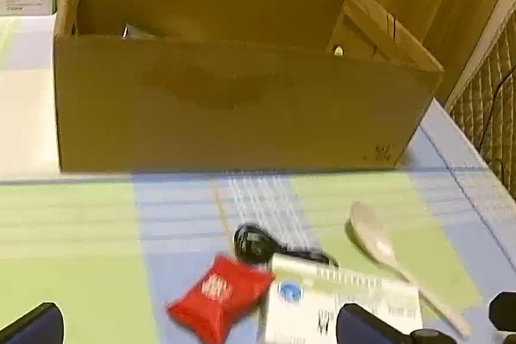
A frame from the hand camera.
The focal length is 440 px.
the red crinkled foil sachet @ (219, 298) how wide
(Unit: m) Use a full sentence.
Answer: Measured across, the red crinkled foil sachet @ (219, 298) comes to 0.042 meters.
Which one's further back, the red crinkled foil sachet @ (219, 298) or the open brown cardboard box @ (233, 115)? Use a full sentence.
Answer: Between the red crinkled foil sachet @ (219, 298) and the open brown cardboard box @ (233, 115), the greater distance from the camera belongs to the open brown cardboard box.
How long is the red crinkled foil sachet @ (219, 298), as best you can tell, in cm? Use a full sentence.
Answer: Measured end to end, the red crinkled foil sachet @ (219, 298) is approximately 6.3 centimeters.
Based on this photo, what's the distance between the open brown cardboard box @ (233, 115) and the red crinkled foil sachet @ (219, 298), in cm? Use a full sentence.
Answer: A string stretched from the open brown cardboard box @ (233, 115) to the red crinkled foil sachet @ (219, 298) would measure 15.1 centimeters.
